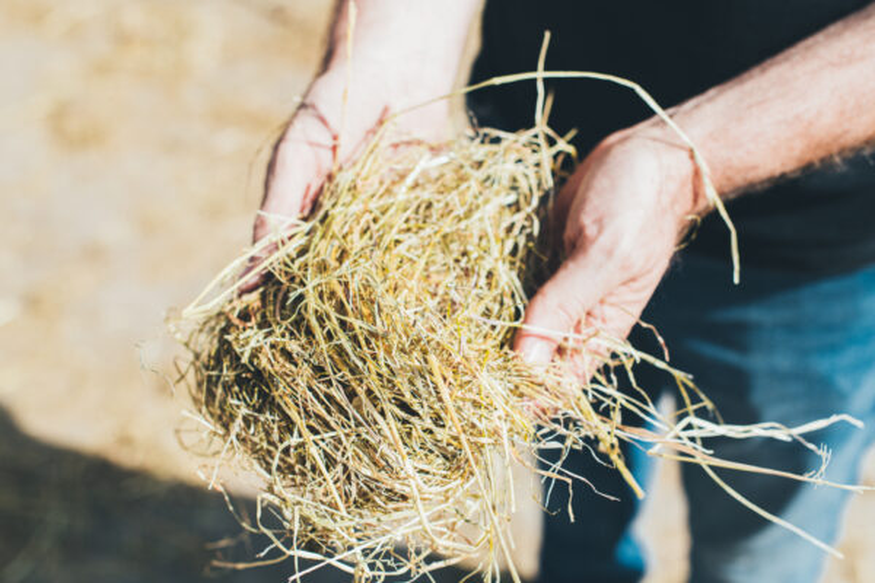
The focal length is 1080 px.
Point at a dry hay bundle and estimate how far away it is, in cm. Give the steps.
Location: (407, 362)
Endpoints: (311, 554), (521, 134)
Size in pixels = sqrt((521 - 311)^2 + (554 - 134)^2) = 470 px
Real size: about 30.0 cm
Depth = focal length * real size / size in pixels = 1080 * 30.0 / 470 = 68.9 cm
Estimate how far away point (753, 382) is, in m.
0.871
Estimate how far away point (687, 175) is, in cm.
71.5
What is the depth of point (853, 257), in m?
0.803
